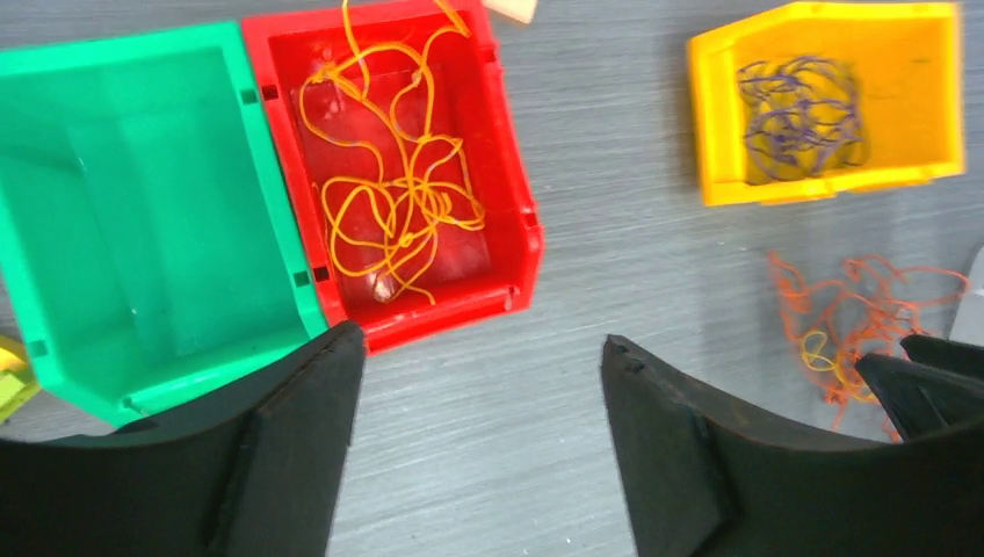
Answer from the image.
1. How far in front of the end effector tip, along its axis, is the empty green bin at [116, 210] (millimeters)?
132mm.
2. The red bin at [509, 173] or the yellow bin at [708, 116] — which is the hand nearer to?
The red bin.
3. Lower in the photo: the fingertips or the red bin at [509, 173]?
The fingertips.
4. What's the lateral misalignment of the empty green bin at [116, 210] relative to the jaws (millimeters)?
Left by 212mm.
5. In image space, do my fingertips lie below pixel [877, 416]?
No.
